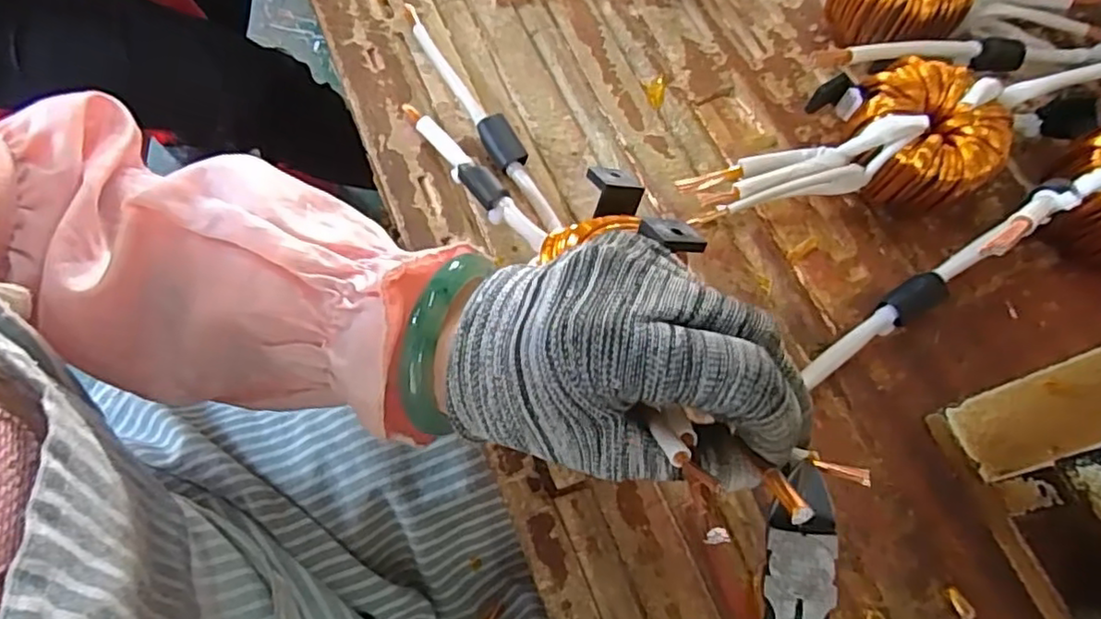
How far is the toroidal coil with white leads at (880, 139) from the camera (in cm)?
32.6
